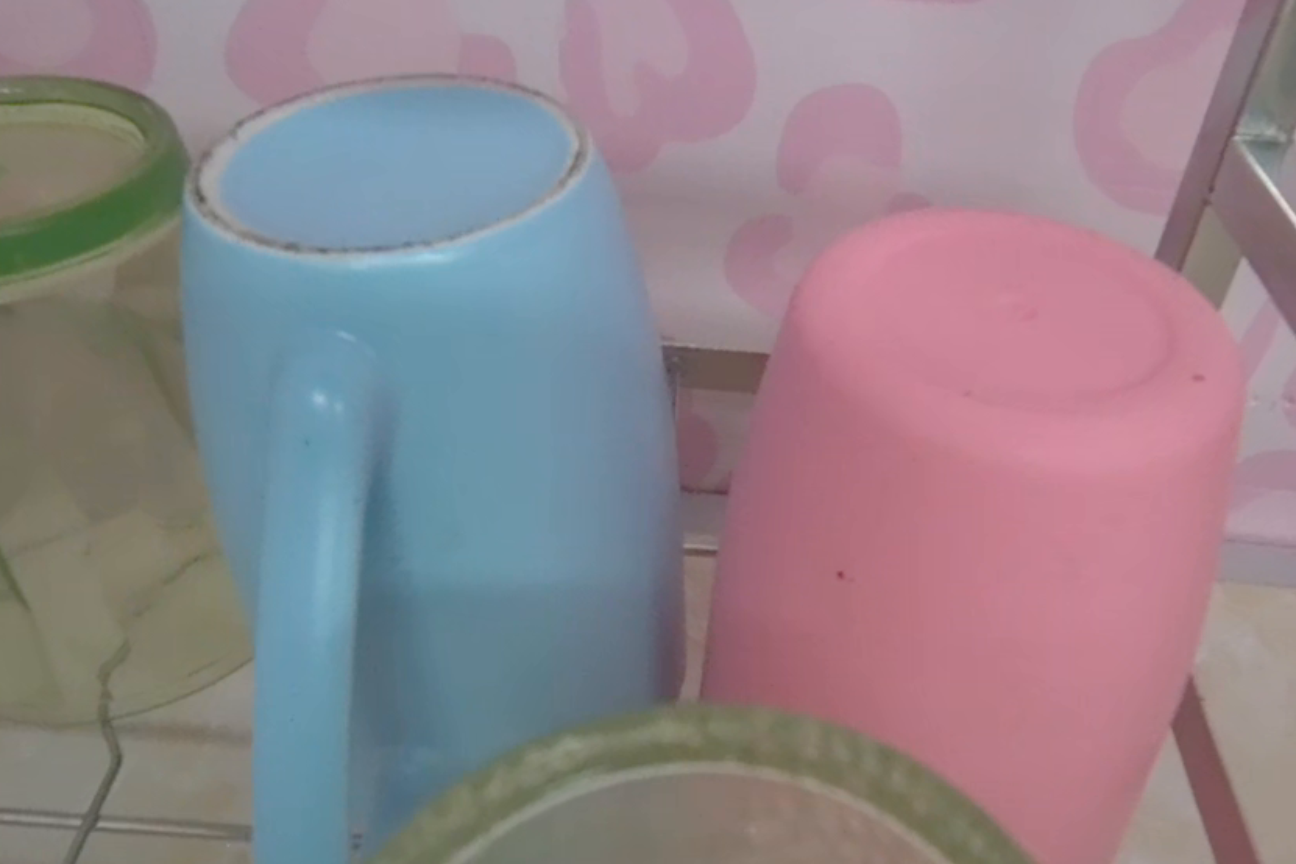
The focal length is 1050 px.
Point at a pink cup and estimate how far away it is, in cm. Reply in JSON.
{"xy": [994, 421], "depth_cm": 12.2}
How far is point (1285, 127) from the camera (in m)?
0.193
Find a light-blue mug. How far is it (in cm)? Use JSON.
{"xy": [412, 292], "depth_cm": 13.4}
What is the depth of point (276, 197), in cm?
14.4
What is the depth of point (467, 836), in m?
0.077
